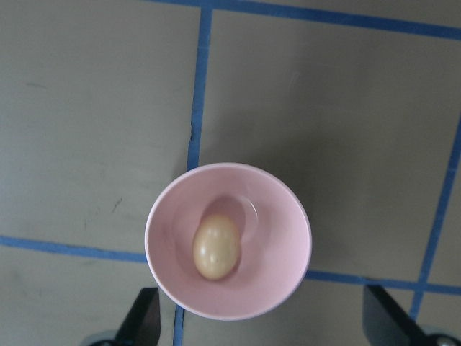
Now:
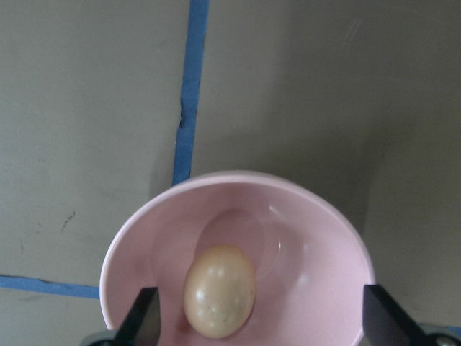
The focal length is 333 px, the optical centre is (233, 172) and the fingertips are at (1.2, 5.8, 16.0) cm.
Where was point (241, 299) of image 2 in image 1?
[229, 251]
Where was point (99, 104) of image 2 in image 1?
[140, 126]
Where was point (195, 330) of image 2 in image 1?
[201, 275]
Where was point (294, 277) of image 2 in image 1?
[266, 240]
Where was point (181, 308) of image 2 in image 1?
[191, 263]
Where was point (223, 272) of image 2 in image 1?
[217, 233]
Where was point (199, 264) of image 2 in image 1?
[202, 229]
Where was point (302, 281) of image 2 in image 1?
[272, 242]
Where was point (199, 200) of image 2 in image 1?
[203, 184]
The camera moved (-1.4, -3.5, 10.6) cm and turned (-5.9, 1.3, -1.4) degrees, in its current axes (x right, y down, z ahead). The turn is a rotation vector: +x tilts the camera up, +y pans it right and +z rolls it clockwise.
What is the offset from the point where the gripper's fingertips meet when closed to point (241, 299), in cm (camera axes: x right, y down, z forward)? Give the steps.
Same point in image 1: (229, 251)
Lens distortion: small
With the camera's turn undone = (229, 251) rotated by (5.9, -1.3, 1.4) degrees = (220, 215)
Parallax in y = 215 - 299 = -84 px
Pixels from centre = 215 - 172 = 43 px
Depth = (focal length · move down - pixels from centre · move ahead) / parallax = (333 · (-3.5) - 43 · 10.6) / (-84) = (-1165.5 - 455.8) / (-84) = -1621.3 / (-84) = 19.3 cm
Right of the camera = (x - centre x) · depth / focal length = (241 - 233) · 19.3 / 333 = 0.5 cm
Down from the camera = (y - centre y) · depth / focal length = (299 - 172) · 19.3 / 333 = 7.4 cm
Offset = (right, down, depth) - fingertips = (0.5, 7.4, 19.3) - (1.2, 5.8, 16.0) = (-0.7, 1.6, 3.3) cm
Is that point where the fingertips would close? no
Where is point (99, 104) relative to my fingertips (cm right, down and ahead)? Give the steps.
Same point in image 1: (140, 126)
Lens distortion: small
With the camera's turn undone = (140, 126) rotated by (5.9, -1.3, 1.4) degrees = (131, 88)
Parallax in x = 131 - 99 = 32 px
Pixels from centre = 131 - 233 = -102 px
Depth = (focal length · move right - pixels from centre · move ahead) / parallax = (333 · (-1.4) - (-102) · 10.6) / 32 = (-466.2 - (-1081.2)) / 32 = 615 / 32 = 19.2 cm
Right of the camera = (x - centre x) · depth / focal length = (99 - 233) · 19.2 / 333 = -7.7 cm
Down from the camera = (y - centre y) · depth / focal length = (104 - 172) · 19.2 / 333 = -3.9 cm
Offset = (right, down, depth) - fingertips = (-7.7, -3.9, 19.2) - (1.2, 5.8, 16.0) = (-8.9, -9.7, 3.2) cm
Is that point where the fingertips would close? no
